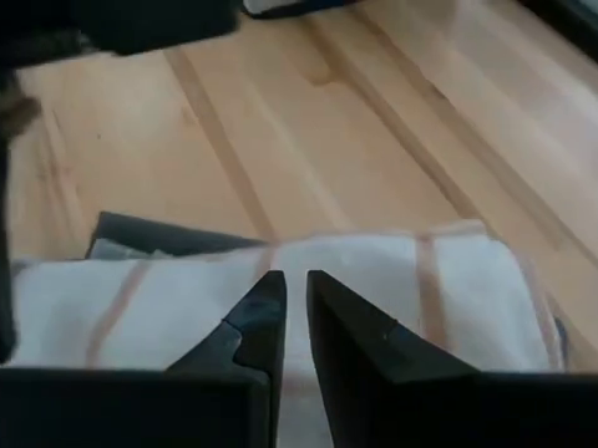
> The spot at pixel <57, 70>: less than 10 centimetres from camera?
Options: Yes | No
No
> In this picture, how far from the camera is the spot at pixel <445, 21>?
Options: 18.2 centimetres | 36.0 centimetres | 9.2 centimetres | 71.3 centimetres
36.0 centimetres
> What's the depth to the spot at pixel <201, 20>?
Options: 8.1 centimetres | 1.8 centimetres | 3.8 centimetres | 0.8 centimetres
8.1 centimetres
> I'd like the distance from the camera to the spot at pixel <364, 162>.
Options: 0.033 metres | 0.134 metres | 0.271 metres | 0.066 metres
0.271 metres
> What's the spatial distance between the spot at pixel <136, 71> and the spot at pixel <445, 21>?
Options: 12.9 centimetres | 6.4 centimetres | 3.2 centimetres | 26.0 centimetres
26.0 centimetres
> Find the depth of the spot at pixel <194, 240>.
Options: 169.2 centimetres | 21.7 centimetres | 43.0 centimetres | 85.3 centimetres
21.7 centimetres
